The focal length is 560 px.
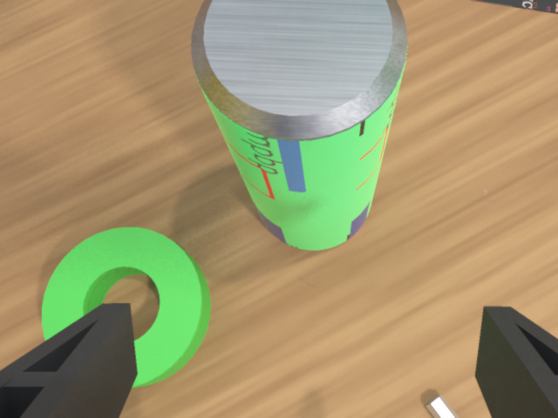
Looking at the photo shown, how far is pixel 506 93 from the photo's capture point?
0.877 ft

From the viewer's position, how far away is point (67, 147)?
0.918 ft

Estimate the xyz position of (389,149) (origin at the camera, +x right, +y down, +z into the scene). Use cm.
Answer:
(5.3, -2.8, 26.5)

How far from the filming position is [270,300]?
0.250 metres

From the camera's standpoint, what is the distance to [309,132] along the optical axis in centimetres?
12.9

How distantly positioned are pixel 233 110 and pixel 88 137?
0.170 meters

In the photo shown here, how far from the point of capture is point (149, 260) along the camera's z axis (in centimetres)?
24.0

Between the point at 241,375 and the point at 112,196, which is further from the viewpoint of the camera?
the point at 112,196

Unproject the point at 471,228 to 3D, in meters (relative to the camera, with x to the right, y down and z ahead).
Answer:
(0.087, 0.009, 0.251)

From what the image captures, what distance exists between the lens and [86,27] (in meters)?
0.298

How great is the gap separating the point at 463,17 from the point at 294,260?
0.151 m

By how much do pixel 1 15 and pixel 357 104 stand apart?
25.3cm

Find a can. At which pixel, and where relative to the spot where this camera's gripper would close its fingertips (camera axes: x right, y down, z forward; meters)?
(303, 105), offset (0.000, -0.049, 0.020)

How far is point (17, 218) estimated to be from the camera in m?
0.272

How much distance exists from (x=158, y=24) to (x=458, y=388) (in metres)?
0.228

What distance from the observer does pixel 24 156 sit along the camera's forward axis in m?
0.280
